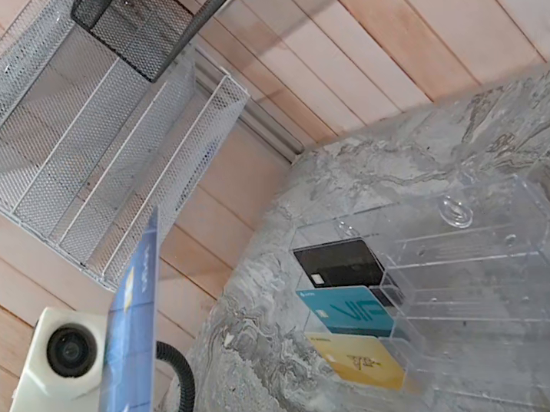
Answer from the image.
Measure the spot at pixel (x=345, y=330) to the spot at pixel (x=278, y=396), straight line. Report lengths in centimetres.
about 12.3 cm
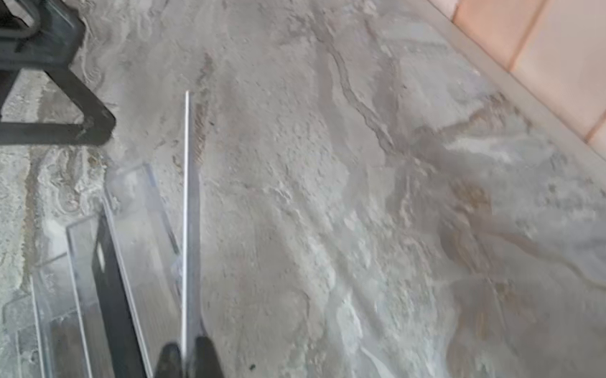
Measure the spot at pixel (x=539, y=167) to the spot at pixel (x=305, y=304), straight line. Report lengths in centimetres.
about 17.5 cm
